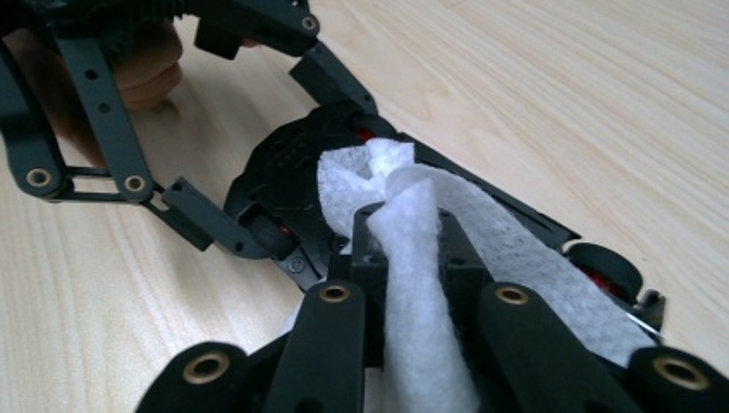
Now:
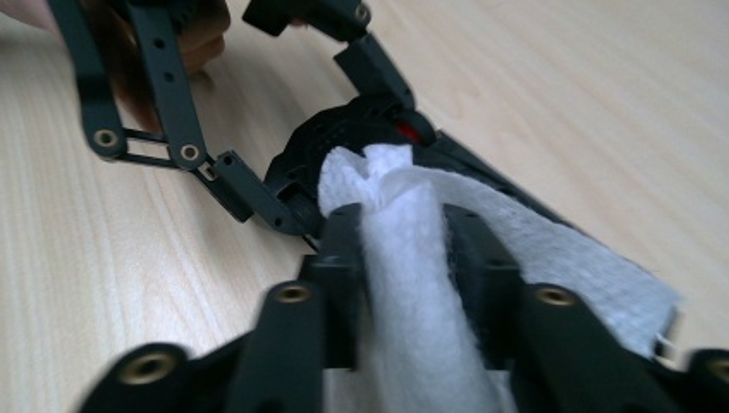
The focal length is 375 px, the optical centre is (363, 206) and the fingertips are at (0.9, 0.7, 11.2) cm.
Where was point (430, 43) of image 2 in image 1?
[395, 47]
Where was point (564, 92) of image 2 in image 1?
[536, 81]
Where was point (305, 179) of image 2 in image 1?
[266, 199]
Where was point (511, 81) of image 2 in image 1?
[480, 76]
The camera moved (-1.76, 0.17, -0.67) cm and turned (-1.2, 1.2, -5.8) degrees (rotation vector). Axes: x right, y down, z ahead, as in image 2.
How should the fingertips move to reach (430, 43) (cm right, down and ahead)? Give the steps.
Match in image 1: (395, 47)
Lens distortion: small
Without the rotation = (395, 47) rotated by (1.2, -1.2, 5.8) degrees = (404, 42)
Disparity in x = 404 - 430 = -26 px
Pixels from centre = 404 - 363 = 41 px
Depth = (focal length × move right - pixels from centre × move ahead) / disparity = (375 × (-1.76) - 41 × (-0.67)) / (-26) = (-660 - (-27.47)) / (-26) = -632.53 / (-26) = 24.3 cm
Right of the camera = (x - centre x) × depth / focal length = (430 - 363) × 24.3 / 375 = 4.3 cm
Down from the camera = (y - centre y) × depth / focal length = (43 - 206) × 24.3 / 375 = -10.6 cm
Offset = (right, down, depth) - fingertips = (4.3, -10.6, 24.3) - (0.9, 0.7, 11.2) = (3.4, -11.3, 13.1) cm
Between the fingers? no
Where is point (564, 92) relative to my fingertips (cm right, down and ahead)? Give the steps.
Match in image 1: (536, 81)
Lens distortion: small
Without the rotation = (536, 81) rotated by (1.2, -1.2, 5.8) degrees = (540, 91)
Disparity in x = 540 - 564 = -24 px
Pixels from centre = 540 - 363 = 177 px
Depth = (focal length × move right - pixels from centre × move ahead) / disparity = (375 × (-1.76) - 177 × (-0.67)) / (-24) = (-660 - (-118.59)) / (-24) = -541.41 / (-24) = 22.6 cm
Right of the camera ≈ 12.3 cm
Down from the camera ≈ -6.9 cm
Offset = (right, down, depth) - fingertips = (12.3, -6.9, 22.6) - (0.9, 0.7, 11.2) = (11.4, -7.6, 11.4) cm
Between the fingers? no
